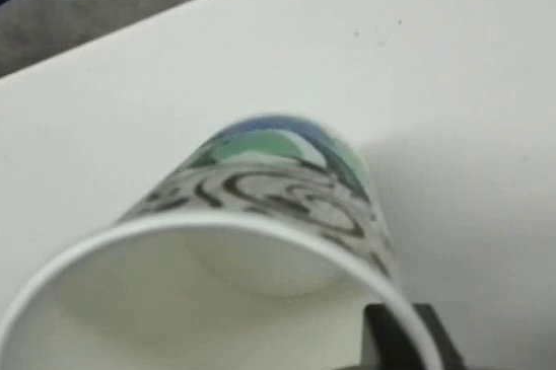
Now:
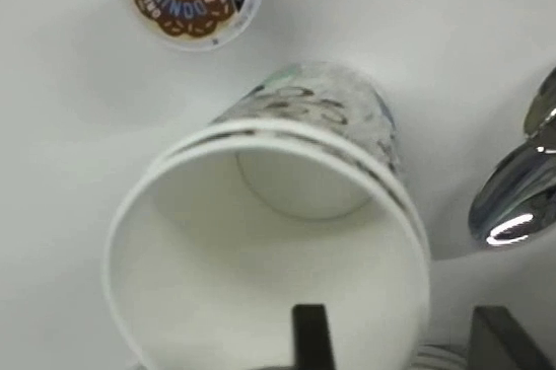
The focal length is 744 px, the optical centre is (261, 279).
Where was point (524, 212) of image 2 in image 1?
out of view
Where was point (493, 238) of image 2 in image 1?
out of view
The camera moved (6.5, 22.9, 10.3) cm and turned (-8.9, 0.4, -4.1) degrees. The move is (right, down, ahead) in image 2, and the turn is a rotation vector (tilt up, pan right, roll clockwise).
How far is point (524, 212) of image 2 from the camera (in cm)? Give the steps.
Same point in image 1: out of view, so can't triangulate
Depth by eye ≈ 28.3 cm
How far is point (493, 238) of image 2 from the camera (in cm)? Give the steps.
Same point in image 1: out of view, so can't triangulate
Depth by eye ≈ 29.1 cm
